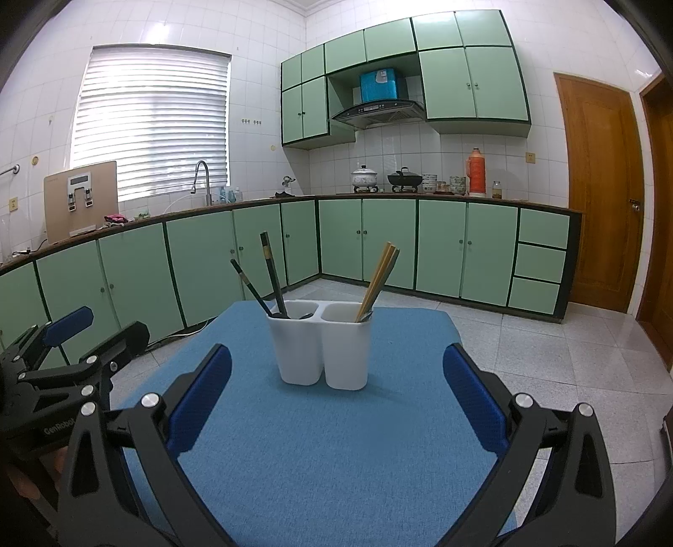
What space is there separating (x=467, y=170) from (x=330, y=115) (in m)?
1.342

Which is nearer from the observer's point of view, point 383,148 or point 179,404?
point 179,404

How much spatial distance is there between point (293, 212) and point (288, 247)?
29.0 centimetres

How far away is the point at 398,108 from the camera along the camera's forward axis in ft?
5.444

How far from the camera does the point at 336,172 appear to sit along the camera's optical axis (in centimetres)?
266.3

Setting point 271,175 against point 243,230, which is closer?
point 243,230

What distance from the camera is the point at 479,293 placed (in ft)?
5.343

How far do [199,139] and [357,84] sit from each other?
163.2 centimetres

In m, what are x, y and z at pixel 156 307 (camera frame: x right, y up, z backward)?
(-1.086, -0.192, -1.260)

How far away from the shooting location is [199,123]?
1.686m

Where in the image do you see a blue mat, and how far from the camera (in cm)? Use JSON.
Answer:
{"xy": [337, 442], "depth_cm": 27.9}

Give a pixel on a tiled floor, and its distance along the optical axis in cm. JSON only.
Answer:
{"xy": [547, 345], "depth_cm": 111.8}

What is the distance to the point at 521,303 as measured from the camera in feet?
4.747

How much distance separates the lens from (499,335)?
1.319 m

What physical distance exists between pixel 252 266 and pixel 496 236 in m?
1.698

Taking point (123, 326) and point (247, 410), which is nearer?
point (247, 410)

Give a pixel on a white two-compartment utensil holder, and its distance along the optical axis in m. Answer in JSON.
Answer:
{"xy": [322, 345], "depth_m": 0.360}

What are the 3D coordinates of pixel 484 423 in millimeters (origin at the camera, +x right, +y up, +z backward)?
(50, -51, -68)

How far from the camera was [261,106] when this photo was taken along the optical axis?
212.3cm

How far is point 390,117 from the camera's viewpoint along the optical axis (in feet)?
6.362
